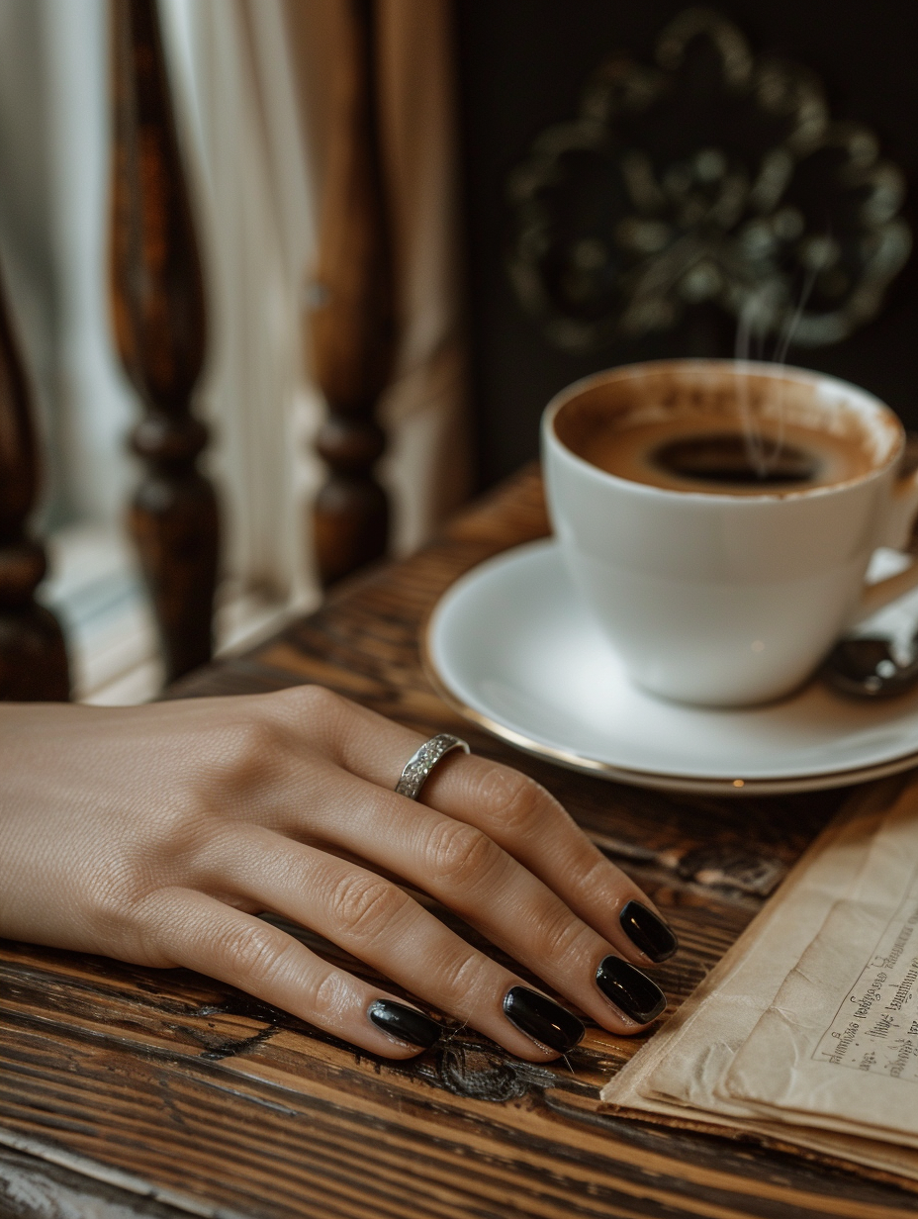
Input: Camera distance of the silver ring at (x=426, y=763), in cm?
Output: around 34 centimetres
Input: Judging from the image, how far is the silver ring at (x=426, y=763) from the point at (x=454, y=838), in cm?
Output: around 2 centimetres
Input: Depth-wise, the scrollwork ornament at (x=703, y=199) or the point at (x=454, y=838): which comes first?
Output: the point at (x=454, y=838)
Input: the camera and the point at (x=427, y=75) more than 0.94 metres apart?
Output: nope
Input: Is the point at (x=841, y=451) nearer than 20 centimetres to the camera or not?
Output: nope
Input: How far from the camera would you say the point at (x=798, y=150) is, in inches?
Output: around 27 inches
